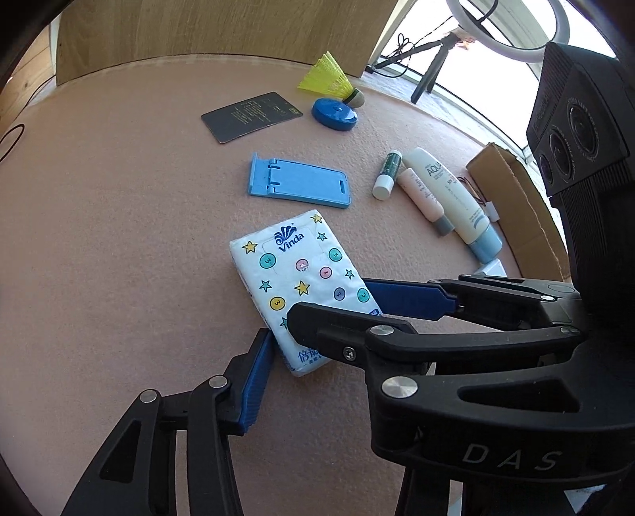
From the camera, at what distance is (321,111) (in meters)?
0.210

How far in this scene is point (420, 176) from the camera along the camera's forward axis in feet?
0.724

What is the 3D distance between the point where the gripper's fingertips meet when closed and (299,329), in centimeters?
3.2

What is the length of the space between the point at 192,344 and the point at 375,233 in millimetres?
151

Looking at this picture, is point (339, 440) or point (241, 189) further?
point (241, 189)

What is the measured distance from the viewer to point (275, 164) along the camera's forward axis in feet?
0.563

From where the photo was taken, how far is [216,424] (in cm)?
5.5

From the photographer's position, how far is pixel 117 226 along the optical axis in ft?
0.384

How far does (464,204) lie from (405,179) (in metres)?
0.069

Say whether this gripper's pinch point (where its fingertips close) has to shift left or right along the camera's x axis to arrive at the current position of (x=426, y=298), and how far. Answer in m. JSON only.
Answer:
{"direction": "right", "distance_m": 0.054}

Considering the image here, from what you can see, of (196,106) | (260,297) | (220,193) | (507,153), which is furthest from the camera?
(507,153)

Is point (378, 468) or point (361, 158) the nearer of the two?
point (378, 468)

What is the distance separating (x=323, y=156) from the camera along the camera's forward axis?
200 mm

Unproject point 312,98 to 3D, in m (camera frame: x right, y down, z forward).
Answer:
(-0.009, -0.205, 0.236)

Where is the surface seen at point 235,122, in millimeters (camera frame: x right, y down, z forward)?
(-76, -134, 180)

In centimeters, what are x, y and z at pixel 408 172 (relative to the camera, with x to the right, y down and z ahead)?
(8.4, -9.4, 20.6)

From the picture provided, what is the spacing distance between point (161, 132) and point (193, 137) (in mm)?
34

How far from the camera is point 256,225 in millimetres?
153

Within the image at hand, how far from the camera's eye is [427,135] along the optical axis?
30.6 centimetres

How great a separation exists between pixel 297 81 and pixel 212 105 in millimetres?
128

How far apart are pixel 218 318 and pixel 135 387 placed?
6.6 centimetres

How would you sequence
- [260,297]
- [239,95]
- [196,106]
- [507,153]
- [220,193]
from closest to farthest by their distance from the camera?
[260,297]
[220,193]
[196,106]
[239,95]
[507,153]

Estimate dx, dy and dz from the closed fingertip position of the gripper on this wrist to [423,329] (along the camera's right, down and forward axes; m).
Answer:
(0.078, 0.009, 0.039)

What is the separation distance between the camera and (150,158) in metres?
0.140

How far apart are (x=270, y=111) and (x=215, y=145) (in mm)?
74

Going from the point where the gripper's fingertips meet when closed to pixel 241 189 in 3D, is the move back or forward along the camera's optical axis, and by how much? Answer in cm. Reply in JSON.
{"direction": "forward", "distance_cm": 2.8}
